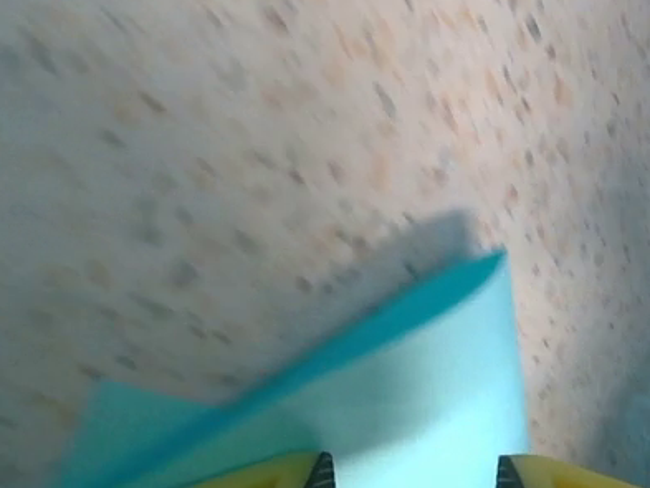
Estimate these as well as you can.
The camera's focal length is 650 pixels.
the point at (361, 257) depth value = 10.1 centimeters
the point at (561, 437) depth value = 15.1 centimeters
the point at (227, 376) camera depth = 8.8 centimeters
the point at (561, 437) / the point at (361, 257) distance = 8.5 centimeters
the point at (394, 268)/the point at (240, 128) closer to camera = The point at (240, 128)
viewer distance to the point at (329, 10) = 9.1 centimeters
Euclidean distance the point at (227, 376) to the point at (240, 128) = 3.3 centimeters
